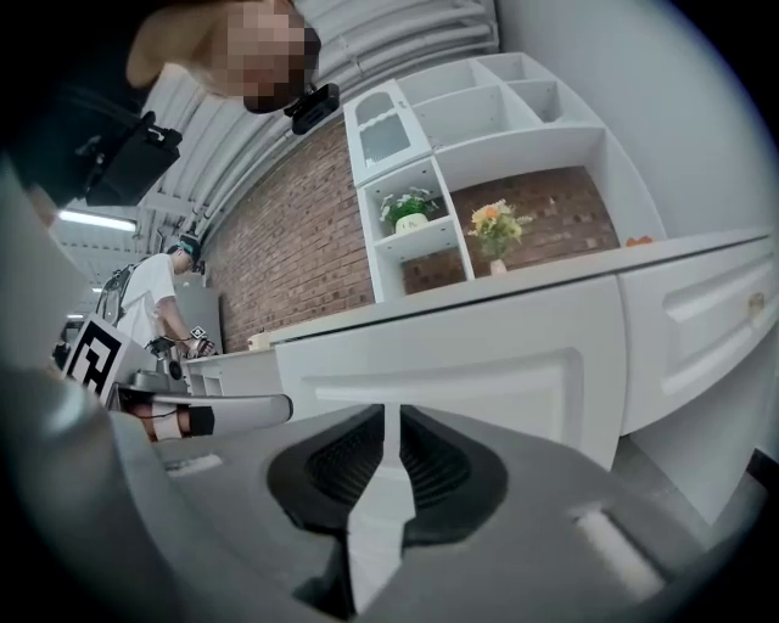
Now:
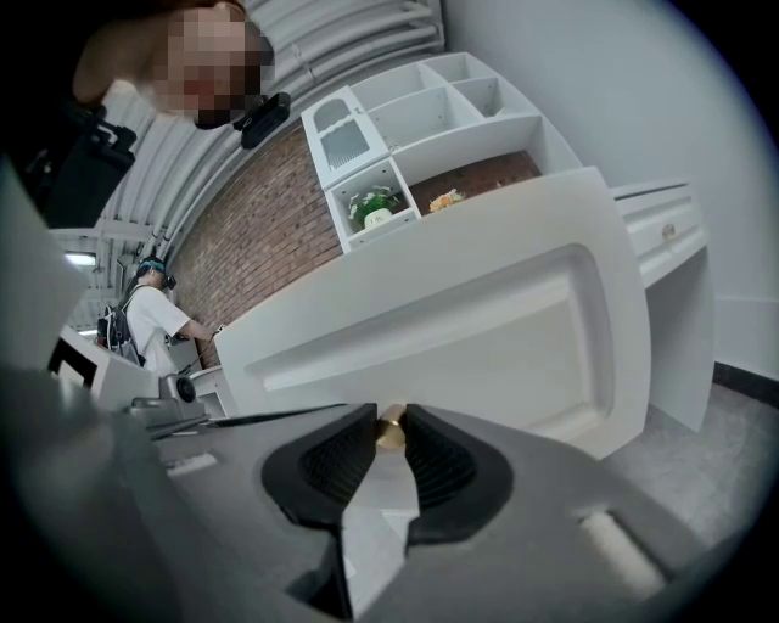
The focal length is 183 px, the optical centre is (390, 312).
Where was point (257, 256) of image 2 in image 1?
[288, 246]
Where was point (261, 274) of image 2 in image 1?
[289, 265]
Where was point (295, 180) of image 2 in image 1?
[333, 174]
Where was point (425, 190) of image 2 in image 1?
[468, 198]
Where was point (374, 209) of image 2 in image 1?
[408, 213]
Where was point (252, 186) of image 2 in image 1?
[292, 176]
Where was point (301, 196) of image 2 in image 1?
[337, 191]
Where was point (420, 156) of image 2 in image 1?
[466, 159]
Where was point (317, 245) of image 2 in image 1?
[346, 244]
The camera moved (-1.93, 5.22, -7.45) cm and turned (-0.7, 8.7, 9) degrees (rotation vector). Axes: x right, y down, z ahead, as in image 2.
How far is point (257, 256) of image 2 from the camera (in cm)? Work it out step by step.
Same point in image 1: (288, 246)
Lens distortion: too large to triangulate
Estimated depth ≈ 115.2 cm
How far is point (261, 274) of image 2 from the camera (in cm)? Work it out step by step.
Same point in image 1: (289, 265)
Lens distortion: too large to triangulate
Estimated depth ≈ 114.9 cm
